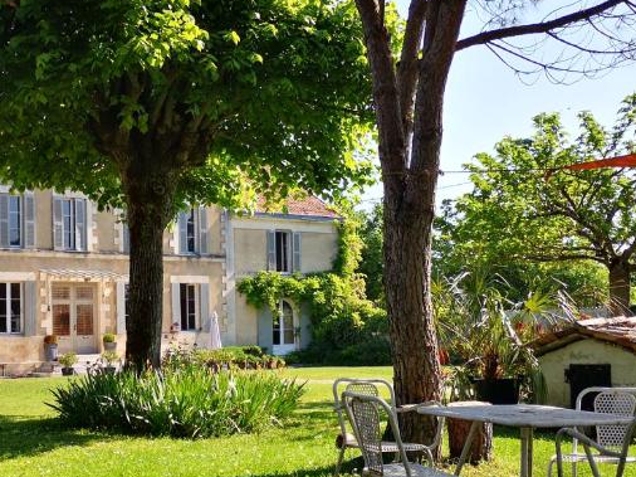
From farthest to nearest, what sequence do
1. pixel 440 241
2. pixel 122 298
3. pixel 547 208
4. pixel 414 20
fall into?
pixel 122 298
pixel 440 241
pixel 547 208
pixel 414 20

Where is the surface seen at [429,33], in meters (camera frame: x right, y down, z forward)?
(0.96, -1.77, 7.58)

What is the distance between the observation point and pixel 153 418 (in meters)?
9.42

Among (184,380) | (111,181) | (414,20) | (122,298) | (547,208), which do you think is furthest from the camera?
(122,298)

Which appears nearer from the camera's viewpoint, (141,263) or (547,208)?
(141,263)

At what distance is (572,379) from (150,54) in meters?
6.05

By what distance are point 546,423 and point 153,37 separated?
626 cm

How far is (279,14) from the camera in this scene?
35.5ft

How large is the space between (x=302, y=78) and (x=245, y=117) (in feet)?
3.66

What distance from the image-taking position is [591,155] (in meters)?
16.8

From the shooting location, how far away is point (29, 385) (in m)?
18.5

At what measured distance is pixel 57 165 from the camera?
12.5 m

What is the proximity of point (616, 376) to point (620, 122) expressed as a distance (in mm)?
8491

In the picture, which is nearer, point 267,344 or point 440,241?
point 440,241

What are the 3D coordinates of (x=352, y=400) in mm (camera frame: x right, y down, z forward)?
(171, 806, 4237)

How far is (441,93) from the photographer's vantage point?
723cm

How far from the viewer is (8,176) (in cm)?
1229

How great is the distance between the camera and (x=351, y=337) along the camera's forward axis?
27131mm

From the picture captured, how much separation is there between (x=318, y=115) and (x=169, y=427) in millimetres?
4233

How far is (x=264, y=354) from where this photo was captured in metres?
25.4

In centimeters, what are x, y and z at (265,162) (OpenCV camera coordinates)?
(-74, -106, 1228)

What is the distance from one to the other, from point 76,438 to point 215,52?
15.4 ft

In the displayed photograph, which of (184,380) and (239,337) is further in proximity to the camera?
(239,337)
